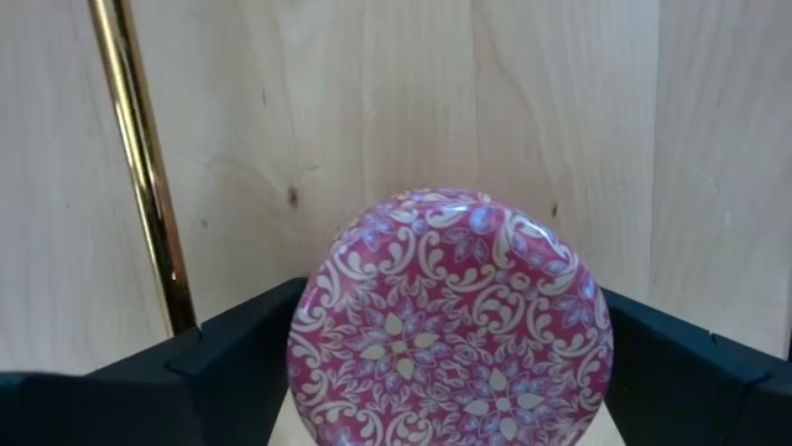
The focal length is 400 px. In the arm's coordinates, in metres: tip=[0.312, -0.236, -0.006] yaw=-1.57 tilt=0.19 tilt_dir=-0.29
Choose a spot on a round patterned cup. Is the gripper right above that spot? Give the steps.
Round patterned cup: at (452, 336)
Where the gripper would land: (436, 296)
Offset right in the picture ≈ -0.003 m
Offset up in the picture ≈ 0.006 m (as if seen from straight overhead; perspective puts the point's pixel below the landing spot)
Picture right, in the arm's axes = (cos(yaw), sin(yaw)) = (cos(-1.57), sin(-1.57)) = (0.001, -1.000)
Picture up, in the arm's axes = (-sin(yaw), cos(yaw)) = (1.000, 0.001)
Move = offset right × picture right + offset up × picture up = -0.003 × (0.001, -1.000) + 0.006 × (1.000, 0.001) = (0.006, 0.003) m
Goal = tip + move = (0.312, -0.236) + (0.006, 0.003) = (0.318, -0.233) m
Length of the move = √(0.006² + 0.003²) = 0.007 m
Lined up (within 0.02 m)? 0.007 < 0.02, so yes
